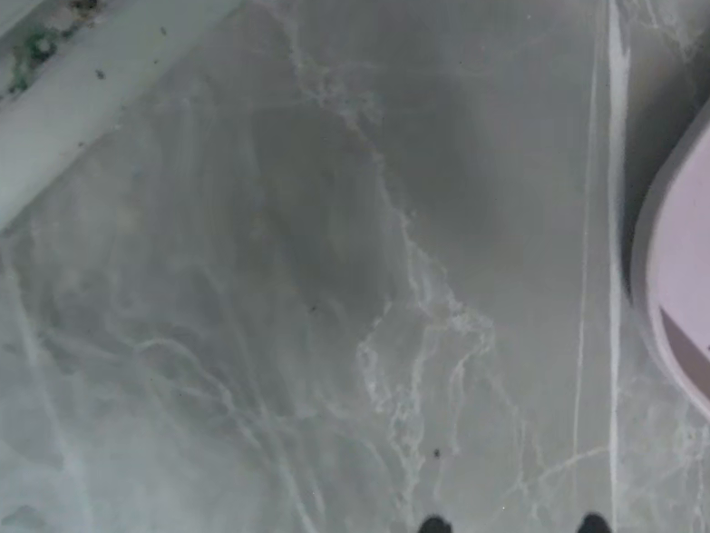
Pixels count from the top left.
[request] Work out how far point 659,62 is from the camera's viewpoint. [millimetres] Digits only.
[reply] 129
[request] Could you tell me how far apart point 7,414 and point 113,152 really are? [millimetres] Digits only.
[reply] 44
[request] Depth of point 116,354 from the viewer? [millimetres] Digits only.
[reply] 123
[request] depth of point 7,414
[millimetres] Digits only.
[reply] 122
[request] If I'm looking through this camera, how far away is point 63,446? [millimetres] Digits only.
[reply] 124
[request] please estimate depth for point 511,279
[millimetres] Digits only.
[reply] 131
